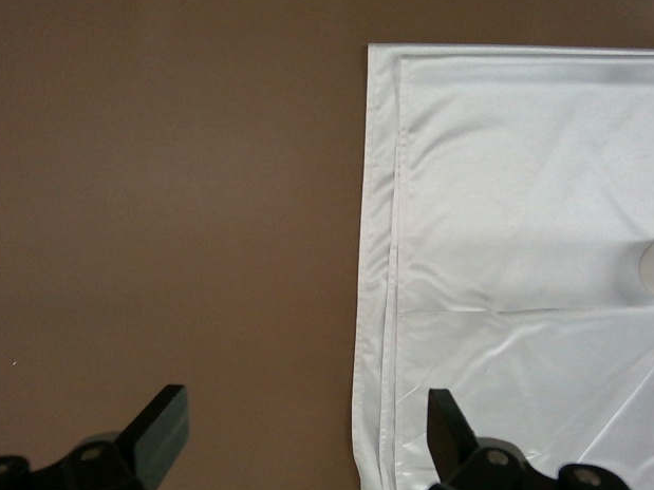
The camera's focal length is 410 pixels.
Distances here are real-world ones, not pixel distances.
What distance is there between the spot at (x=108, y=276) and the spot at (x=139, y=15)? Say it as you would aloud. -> Three hundred sixty-five millimetres.
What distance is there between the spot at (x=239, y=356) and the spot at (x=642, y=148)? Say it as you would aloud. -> Six hundred forty-five millimetres.
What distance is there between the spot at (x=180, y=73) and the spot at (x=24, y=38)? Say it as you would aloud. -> Two hundred fifteen millimetres.
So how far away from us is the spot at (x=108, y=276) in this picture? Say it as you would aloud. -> Five hundred ninety-eight millimetres.
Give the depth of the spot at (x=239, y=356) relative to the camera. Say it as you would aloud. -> Six hundred six millimetres.
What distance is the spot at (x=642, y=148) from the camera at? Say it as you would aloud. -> Five hundred sixty millimetres.
